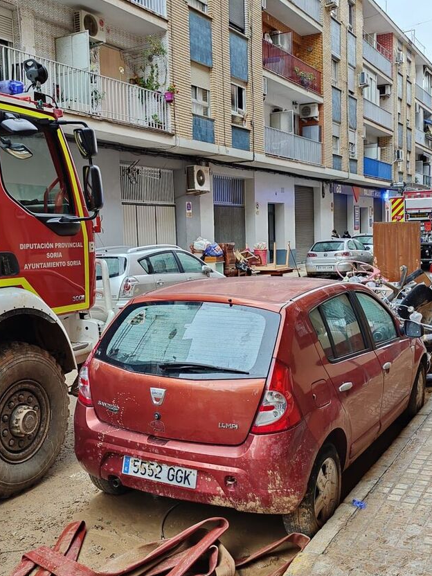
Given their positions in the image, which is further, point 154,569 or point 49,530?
point 49,530

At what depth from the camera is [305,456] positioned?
3382 mm

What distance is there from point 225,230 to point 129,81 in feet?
23.5

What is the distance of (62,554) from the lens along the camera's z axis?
3443mm

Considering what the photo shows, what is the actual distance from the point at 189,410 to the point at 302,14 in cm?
2472

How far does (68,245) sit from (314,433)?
2.65m

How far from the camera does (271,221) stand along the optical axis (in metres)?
25.3

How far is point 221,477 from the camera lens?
3.33 m

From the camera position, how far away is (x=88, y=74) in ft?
45.5

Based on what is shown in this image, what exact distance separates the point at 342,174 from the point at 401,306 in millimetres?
21977

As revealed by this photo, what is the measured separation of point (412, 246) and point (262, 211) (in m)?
9.77

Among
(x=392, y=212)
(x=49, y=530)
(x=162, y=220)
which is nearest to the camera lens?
(x=49, y=530)

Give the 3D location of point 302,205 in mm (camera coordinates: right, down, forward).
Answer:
(4132, -3916, 28417)

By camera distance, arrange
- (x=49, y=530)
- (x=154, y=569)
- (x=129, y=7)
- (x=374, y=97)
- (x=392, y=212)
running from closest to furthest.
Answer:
(x=154, y=569) < (x=49, y=530) < (x=129, y=7) < (x=392, y=212) < (x=374, y=97)

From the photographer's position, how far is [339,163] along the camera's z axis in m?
28.7

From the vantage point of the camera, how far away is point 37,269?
4679 mm

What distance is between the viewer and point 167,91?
53.7 ft

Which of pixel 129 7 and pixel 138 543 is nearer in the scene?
pixel 138 543

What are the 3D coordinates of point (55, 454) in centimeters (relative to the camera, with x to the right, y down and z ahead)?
(-126, 130, 465)

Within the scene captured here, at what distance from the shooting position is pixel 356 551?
3242mm

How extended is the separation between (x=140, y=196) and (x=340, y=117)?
15.4 meters

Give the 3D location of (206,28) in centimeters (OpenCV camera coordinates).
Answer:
(-30, -817, 1865)

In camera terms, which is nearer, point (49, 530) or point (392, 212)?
point (49, 530)
